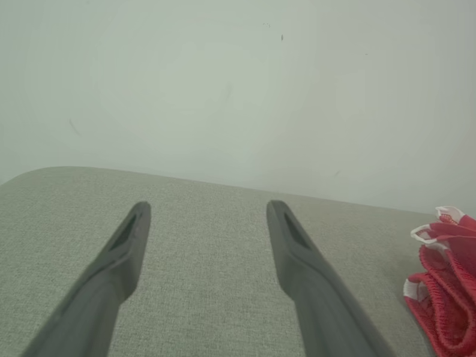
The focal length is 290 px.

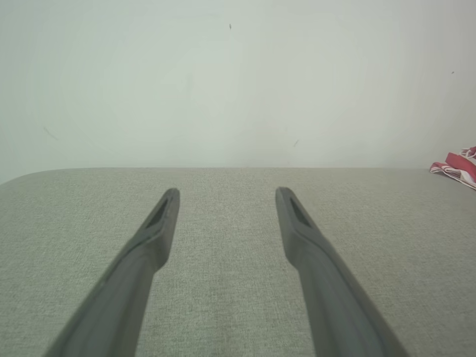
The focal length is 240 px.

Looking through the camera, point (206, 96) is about 55 centimetres away.
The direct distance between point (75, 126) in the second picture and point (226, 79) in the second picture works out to 36 centimetres.
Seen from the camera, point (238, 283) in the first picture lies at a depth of 27 centimetres.
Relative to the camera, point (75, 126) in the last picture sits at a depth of 53 centimetres.
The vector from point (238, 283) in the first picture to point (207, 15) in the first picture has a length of 49 centimetres.
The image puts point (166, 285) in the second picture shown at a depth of 21 centimetres.
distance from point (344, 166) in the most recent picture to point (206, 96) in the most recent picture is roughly 42 centimetres
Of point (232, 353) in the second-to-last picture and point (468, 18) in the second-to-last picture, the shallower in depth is point (232, 353) in the second-to-last picture.
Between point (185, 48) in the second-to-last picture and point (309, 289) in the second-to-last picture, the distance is 58 centimetres.
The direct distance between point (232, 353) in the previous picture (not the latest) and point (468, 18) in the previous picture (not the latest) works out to 72 centimetres.
